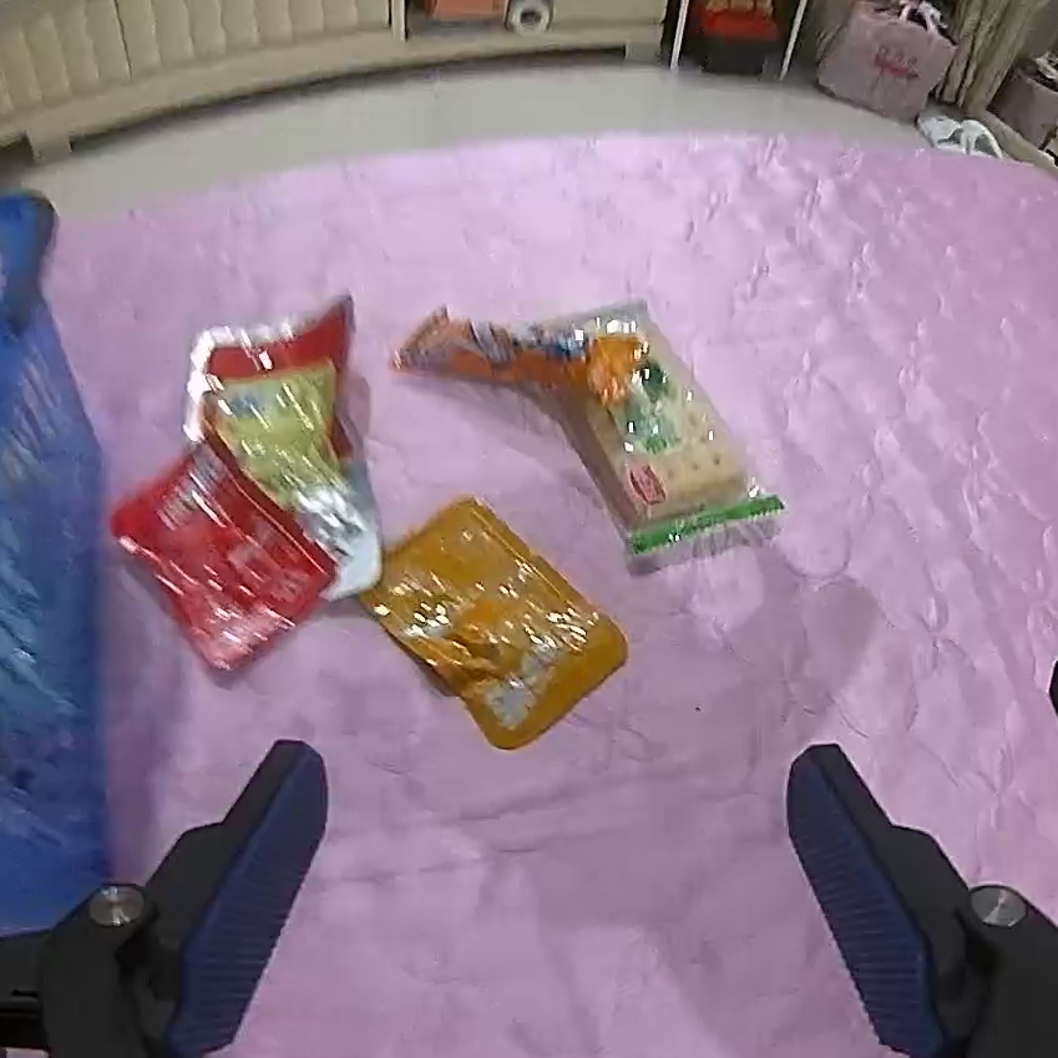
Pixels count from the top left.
Left or right: which way does the red pouch @ (231, 567) travel to reach the yellow pouch @ (460, 595) in this shot? right
Does the yellow pouch @ (460, 595) measure more than 10 centimeters in width? Write 1 for yes and 0 for no. 0
